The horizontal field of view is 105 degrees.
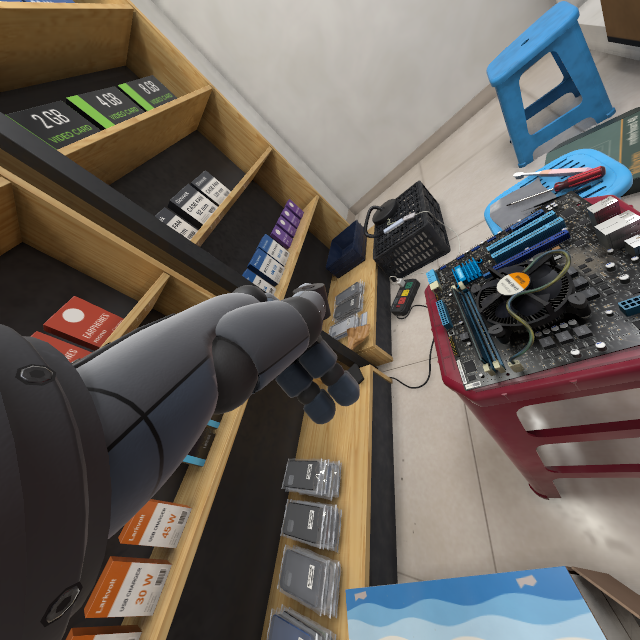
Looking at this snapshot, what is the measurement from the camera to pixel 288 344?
0.08 metres

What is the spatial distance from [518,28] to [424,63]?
0.47 m

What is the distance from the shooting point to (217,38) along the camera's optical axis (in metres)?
1.54

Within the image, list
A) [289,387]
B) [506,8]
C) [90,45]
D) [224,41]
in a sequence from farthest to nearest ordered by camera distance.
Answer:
1. [224,41]
2. [506,8]
3. [90,45]
4. [289,387]

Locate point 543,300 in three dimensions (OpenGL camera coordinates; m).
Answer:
(0.232, 0.020, -0.255)

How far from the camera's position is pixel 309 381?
0.14 m

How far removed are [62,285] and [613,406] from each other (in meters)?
1.39

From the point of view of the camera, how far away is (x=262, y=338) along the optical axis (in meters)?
0.08

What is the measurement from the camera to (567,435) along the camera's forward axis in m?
0.34

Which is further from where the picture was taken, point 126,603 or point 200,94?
point 200,94

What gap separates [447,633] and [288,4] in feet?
8.20

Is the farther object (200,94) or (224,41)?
(224,41)

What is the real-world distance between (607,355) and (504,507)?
532mm

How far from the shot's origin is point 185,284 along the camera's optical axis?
2.304ft

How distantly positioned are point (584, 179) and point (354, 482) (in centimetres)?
95.3

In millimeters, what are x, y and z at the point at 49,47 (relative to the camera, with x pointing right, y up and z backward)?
(-885, 891, -802)

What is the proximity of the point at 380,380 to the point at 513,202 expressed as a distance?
68.6 cm

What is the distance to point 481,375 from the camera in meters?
0.30

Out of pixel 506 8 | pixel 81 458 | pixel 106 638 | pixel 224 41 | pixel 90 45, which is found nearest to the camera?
pixel 81 458

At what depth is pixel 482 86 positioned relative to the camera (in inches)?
59.50

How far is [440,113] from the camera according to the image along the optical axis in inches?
64.60

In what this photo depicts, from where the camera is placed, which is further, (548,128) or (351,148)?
(351,148)

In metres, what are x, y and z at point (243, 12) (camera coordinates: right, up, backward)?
(-0.450, 1.811, -1.443)
